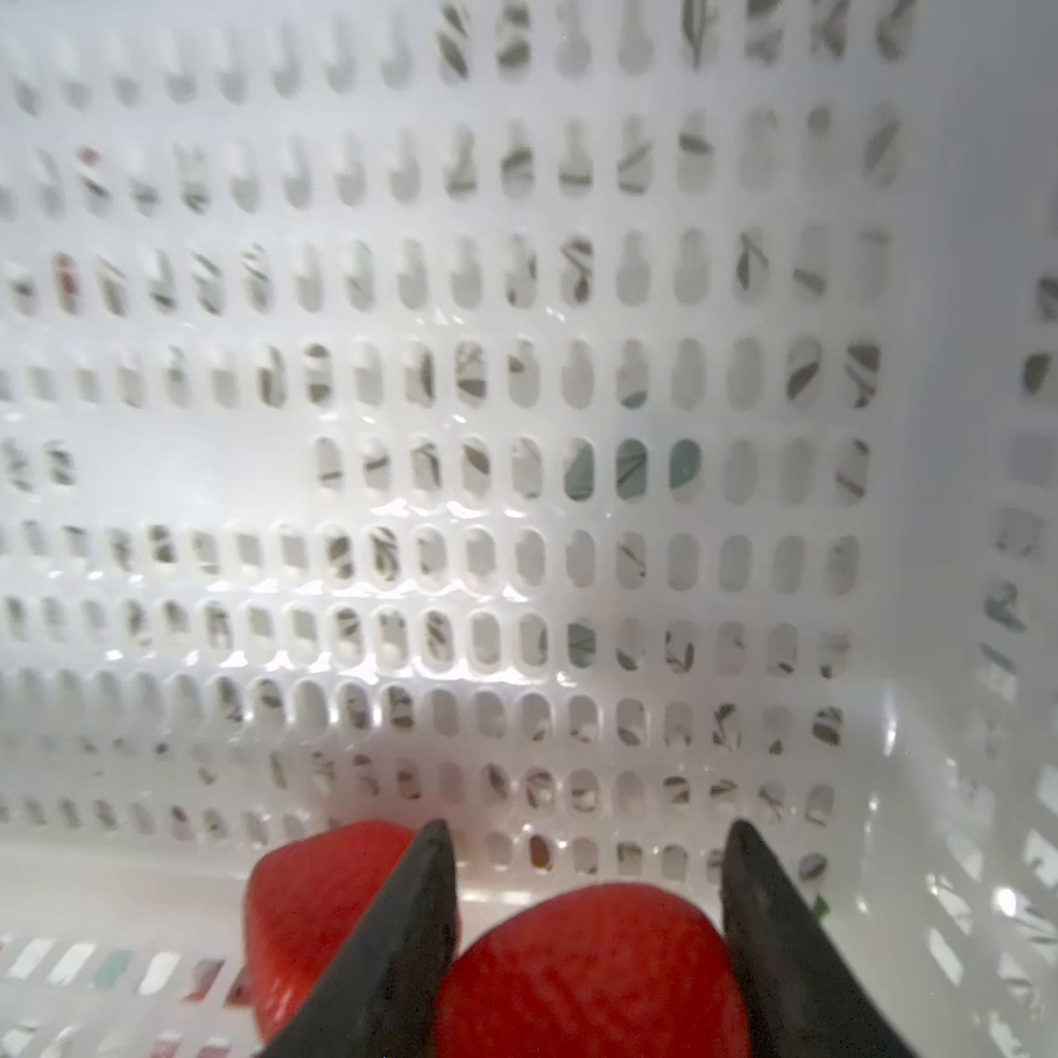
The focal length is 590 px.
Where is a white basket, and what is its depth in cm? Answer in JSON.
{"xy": [547, 424], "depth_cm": 10.6}
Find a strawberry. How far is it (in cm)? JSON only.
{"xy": [599, 975], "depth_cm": 6.6}
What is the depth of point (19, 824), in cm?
14.6
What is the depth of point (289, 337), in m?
0.107
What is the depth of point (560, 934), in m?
0.071
